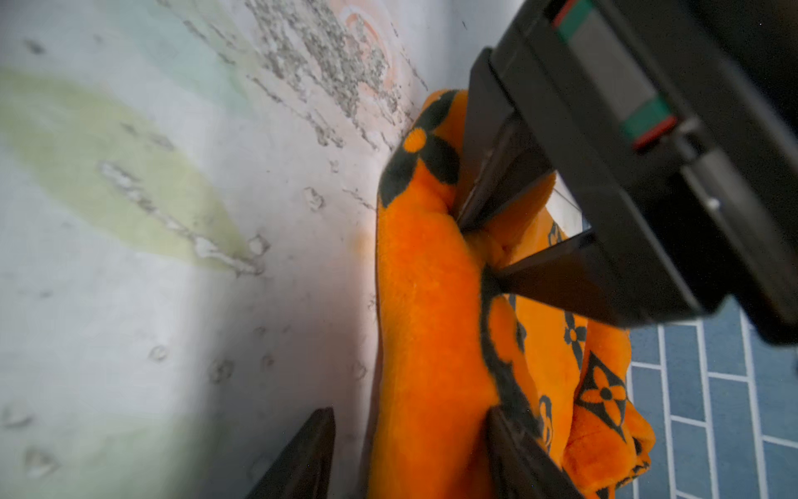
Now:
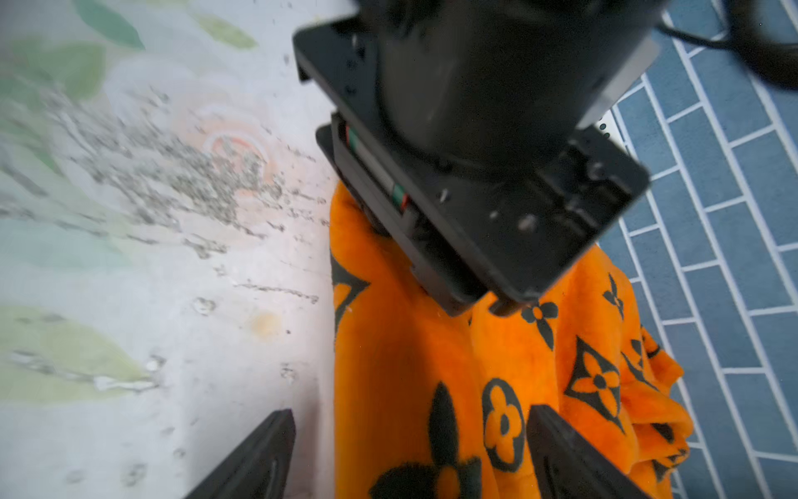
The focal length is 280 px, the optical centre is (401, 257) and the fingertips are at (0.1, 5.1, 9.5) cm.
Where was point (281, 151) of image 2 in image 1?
[403, 61]
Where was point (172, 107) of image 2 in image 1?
out of view
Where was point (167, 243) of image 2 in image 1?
[291, 109]
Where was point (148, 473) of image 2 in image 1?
[234, 373]
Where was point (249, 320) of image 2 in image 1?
[350, 235]
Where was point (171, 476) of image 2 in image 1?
[256, 384]
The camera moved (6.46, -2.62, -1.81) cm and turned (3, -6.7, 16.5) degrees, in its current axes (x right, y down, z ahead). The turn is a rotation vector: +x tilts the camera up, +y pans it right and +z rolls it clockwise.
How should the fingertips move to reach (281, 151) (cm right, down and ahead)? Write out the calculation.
Match in image 1: (403, 61)
Lens distortion: small
Without the rotation = (403, 61) rotated by (-3, 6.7, -16.5) degrees = (383, 85)
Shift in x = 383 − 281 = 102 px
Pixels from centre = 383 − 401 = -18 px
Depth = (focal length × move right − pixels from centre × move ahead) ÷ shift = (280 × 6.46 − (-18) × (-1.81)) ÷ 102 = (1808.8 − 32.58) ÷ 102 = 1776.22 ÷ 102 = 17.4 cm
Right of the camera ≈ -7.5 cm
Down from the camera ≈ -6.2 cm
Offset = (right, down, depth) − fingertips = (-7.5, -6.2, 17.4) − (0.1, 5.1, 9.5) = (-7.6, -11.3, 7.9) cm
Would closing now pinch that exact spot? no
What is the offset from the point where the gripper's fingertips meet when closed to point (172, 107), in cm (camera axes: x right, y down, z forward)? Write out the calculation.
Match in image 1: out of view, so can't triangulate
Estimated depth ≈ 13.9 cm
Right of the camera ≈ -11.4 cm
Down from the camera ≈ -6.9 cm
Offset = (right, down, depth) − fingertips = (-11.4, -6.9, 13.9) − (0.1, 5.1, 9.5) = (-11.5, -12.0, 4.4) cm
Would closing now pinch that exact spot? no
